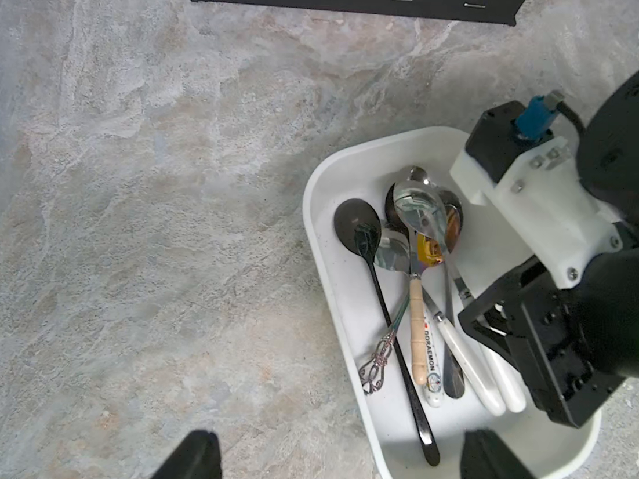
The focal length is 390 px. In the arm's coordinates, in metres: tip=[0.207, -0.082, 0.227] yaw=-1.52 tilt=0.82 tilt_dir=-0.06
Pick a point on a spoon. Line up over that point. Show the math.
Spoon: at (354, 218)
Going straight down, the gripper lands at: (309, 401)
Gap right in the image: about 0.035 m
Gap up in the image: about 0.138 m
Image right, in the arm's axes = (cos(yaw), sin(yaw)) = (cos(-1.52), sin(-1.52)) = (0.051, -0.999)
Image up, in the arm's axes = (-sin(yaw), cos(yaw)) = (0.999, 0.051)
Move = gap right * image right + gap up * image up = 0.035 * (0.051, -0.999) + 0.138 * (0.999, 0.051) = (0.140, -0.028) m
Target = tip + move = (0.207, -0.082) + (0.140, -0.028) = (0.347, -0.110) m
Distance to move = sqrt(0.140^2 + (-0.028)^2) = 0.143 m
Lined up to begin with (within 0.02 m)? 0.143 >= 0.02, so no
